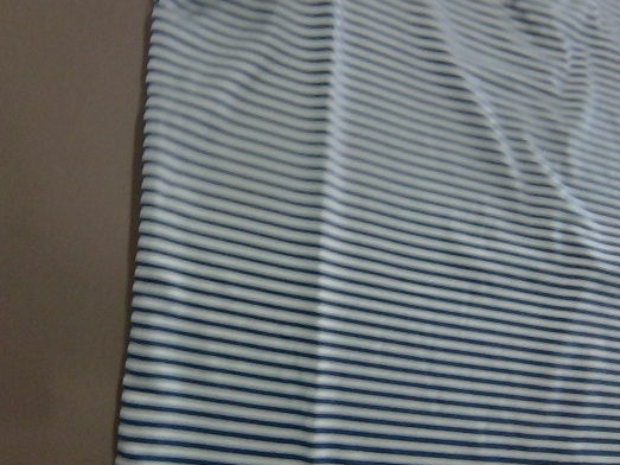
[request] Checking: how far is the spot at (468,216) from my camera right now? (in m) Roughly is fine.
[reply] 0.33
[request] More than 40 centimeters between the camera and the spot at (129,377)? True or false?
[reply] false
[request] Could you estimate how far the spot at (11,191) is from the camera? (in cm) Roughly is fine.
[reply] 21
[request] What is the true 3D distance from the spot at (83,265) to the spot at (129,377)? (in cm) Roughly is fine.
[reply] 5
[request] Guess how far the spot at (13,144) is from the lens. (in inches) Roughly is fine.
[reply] 9
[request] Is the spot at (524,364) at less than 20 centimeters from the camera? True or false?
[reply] false
